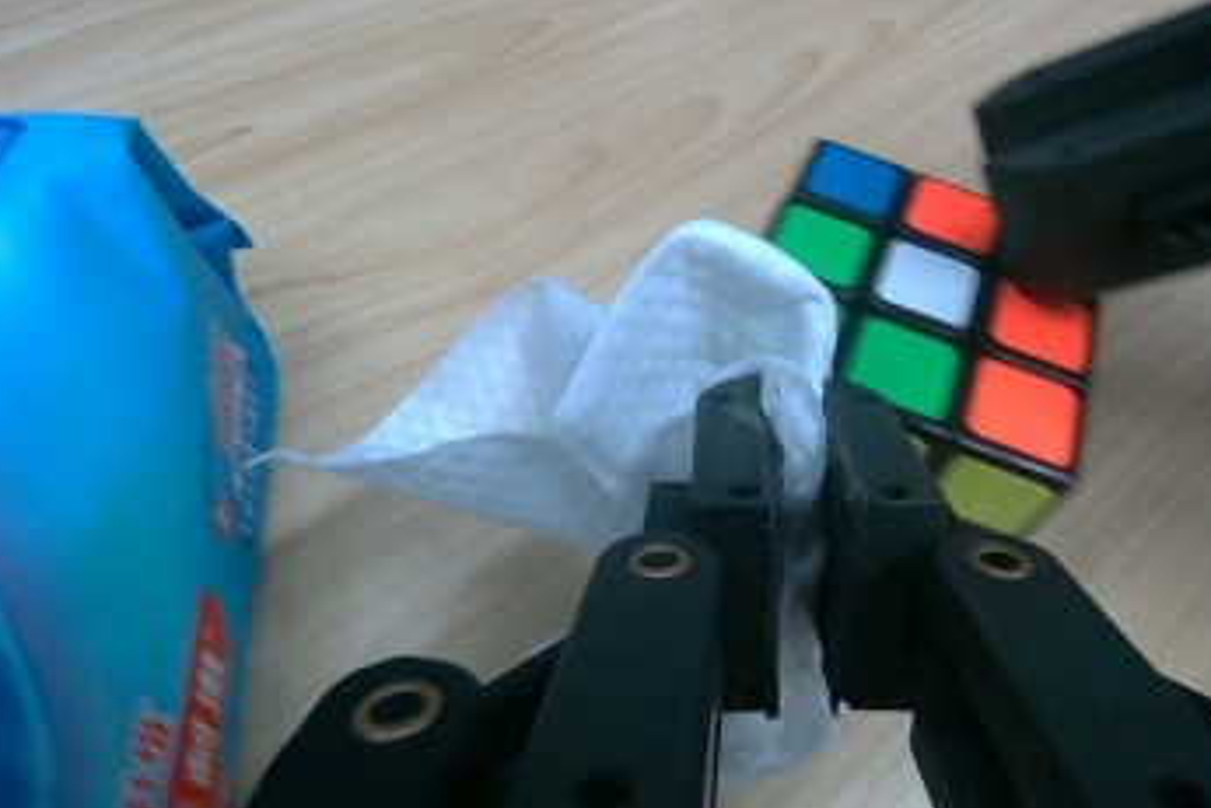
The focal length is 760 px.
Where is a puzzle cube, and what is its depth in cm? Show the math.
Pixel: (974, 355)
Endpoints: (800, 178), (1075, 463)
Span in pixels = sqrt((1075 - 800)^2 + (463 - 178)^2) = 396 px
True span ≈ 6.5 cm
Distance from the camera = focal length * true span / span in pixels = 760 * 6.5 / 396 = 12.5 cm
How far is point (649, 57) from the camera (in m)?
0.245
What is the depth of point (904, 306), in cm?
11.8
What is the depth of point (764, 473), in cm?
6.9
